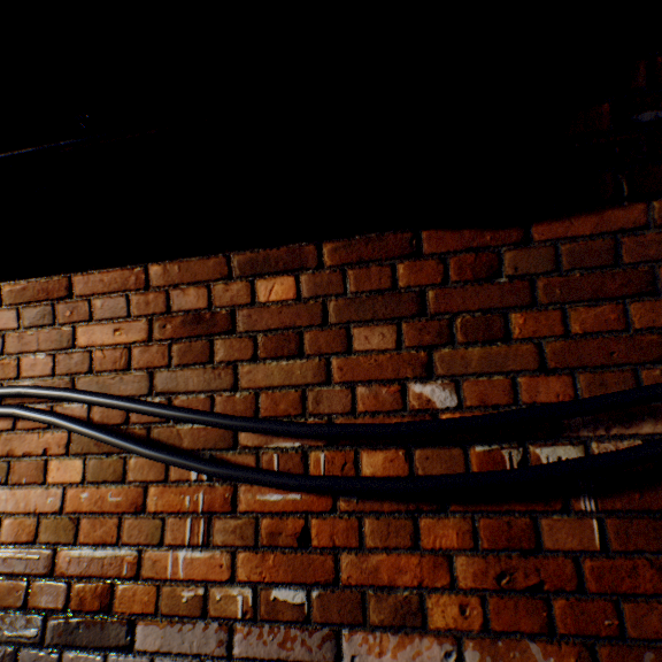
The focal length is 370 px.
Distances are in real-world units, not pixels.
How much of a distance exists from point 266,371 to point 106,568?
79 cm

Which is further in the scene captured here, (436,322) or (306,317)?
(306,317)

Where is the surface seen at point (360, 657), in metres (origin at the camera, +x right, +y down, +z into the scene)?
(0.08, 0.86, 0.98)

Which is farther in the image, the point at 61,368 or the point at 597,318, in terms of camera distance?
the point at 61,368

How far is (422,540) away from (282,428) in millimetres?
498

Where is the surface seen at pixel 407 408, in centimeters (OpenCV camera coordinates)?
(23, 23, 109)

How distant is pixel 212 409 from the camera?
1.23 metres

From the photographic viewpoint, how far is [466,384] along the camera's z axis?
1.06 m

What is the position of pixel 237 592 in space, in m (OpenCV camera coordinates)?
(-0.27, 0.76, 1.09)

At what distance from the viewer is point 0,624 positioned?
48.4 inches

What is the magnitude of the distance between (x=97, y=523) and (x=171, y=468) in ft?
1.00

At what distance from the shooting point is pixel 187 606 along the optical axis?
1111 mm

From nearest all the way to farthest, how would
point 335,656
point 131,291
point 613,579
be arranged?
point 613,579 < point 335,656 < point 131,291

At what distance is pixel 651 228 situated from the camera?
99 centimetres

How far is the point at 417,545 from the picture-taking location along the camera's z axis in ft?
3.31

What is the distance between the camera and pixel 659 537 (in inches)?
35.1

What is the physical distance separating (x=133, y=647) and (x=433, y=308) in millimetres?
1342

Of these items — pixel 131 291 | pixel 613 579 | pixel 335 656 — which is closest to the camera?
pixel 613 579

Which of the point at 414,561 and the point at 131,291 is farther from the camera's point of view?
the point at 131,291

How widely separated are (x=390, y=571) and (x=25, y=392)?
1.35 meters

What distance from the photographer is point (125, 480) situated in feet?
4.10

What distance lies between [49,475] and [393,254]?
139 centimetres

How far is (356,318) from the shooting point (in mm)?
1158
